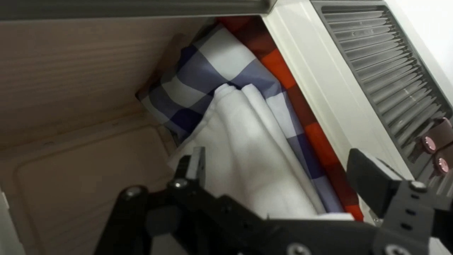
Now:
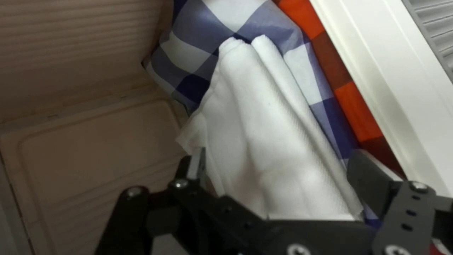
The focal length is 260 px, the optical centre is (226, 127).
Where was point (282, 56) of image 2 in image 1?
[265, 100]
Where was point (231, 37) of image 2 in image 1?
[225, 83]
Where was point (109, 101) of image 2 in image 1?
[101, 127]
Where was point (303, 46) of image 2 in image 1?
[281, 94]
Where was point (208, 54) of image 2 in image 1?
[204, 94]
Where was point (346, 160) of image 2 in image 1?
[315, 179]
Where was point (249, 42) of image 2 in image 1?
[240, 88]
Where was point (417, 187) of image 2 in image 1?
on the gripper
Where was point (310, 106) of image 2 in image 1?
[287, 139]
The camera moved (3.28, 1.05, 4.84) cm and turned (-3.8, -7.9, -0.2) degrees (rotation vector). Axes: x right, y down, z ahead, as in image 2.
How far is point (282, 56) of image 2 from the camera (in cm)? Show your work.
Match in image 1: (265, 100)
Lens distortion: small
With the camera's turn undone = (265, 100) rotated by (3.8, 7.9, 0.2) degrees = (303, 81)
Parallax in y = 81 - 56 = 25 px
Pixels from centre = 81 - 127 = -46 px
Depth = (focal length * move down - pixels from centre * move ahead) / parallax = (260 * 1.05 - (-46) * 4.84) / 25 = (273 - (-222.64)) / 25 = 495.64 / 25 = 19.8 cm
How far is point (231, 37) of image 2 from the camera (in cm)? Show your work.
Match in image 1: (225, 83)
Lens distortion: small
With the camera's turn undone = (225, 83) rotated by (3.8, 7.9, 0.2) degrees = (261, 65)
Parallax in x = 261 - 231 = 30 px
Pixels from centre = 261 - 226 = 35 px
Depth = (focal length * move right - pixels from centre * move ahead) / parallax = (260 * 3.28 - 35 * 4.84) / 30 = (852.8 - 169.4) / 30 = 683.4 / 30 = 22.8 cm
